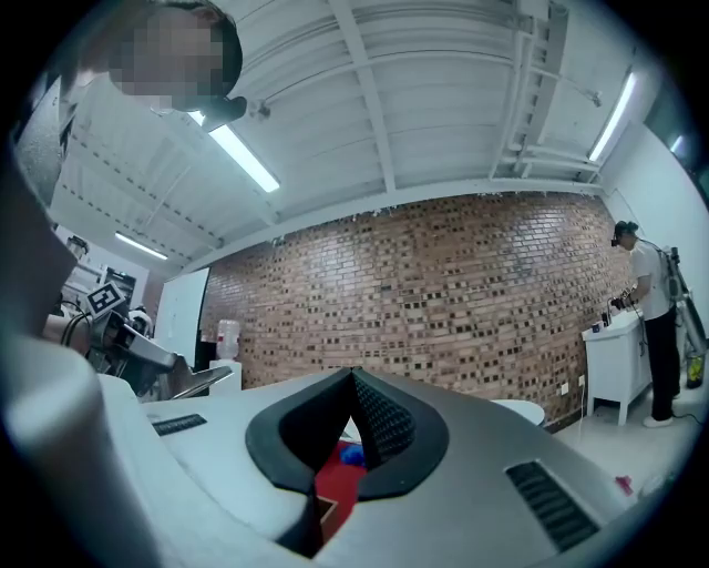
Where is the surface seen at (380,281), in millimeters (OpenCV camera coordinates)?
(283, -25, 1634)

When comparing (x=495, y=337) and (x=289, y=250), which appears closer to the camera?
(x=495, y=337)

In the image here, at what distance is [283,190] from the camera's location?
2.147 m

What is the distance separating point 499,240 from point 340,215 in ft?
6.180

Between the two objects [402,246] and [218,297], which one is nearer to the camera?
[402,246]

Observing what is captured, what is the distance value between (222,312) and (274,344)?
131.0 centimetres

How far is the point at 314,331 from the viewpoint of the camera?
1681 mm

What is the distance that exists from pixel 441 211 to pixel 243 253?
302.9 cm

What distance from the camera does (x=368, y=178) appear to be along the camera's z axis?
204.9 cm

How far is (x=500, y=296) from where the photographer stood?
4.042 ft

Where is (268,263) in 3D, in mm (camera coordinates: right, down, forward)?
(-1192, -291, 2242)

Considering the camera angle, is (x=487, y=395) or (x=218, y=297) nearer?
(x=487, y=395)

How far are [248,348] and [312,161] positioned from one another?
2.504 m

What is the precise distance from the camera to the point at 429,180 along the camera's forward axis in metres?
2.032

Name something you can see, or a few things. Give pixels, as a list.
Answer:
- person (647, 321)
- blue clip (350, 454)

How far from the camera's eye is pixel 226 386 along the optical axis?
1460mm

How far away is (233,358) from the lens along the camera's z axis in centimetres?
171.5

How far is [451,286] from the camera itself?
1403 mm
